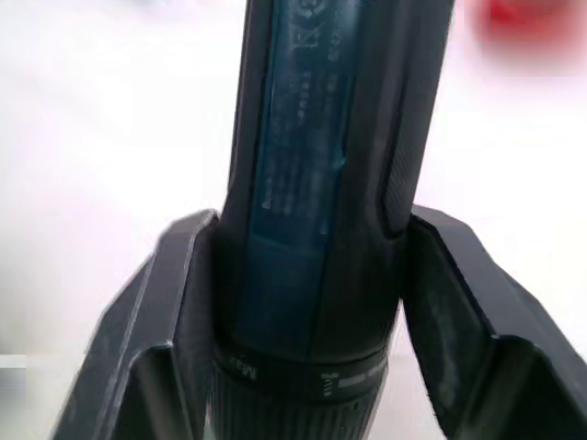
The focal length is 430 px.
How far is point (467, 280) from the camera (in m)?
0.063
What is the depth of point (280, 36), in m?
0.067
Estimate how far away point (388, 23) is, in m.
0.064
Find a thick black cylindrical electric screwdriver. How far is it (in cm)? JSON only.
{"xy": [348, 19], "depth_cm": 6.3}
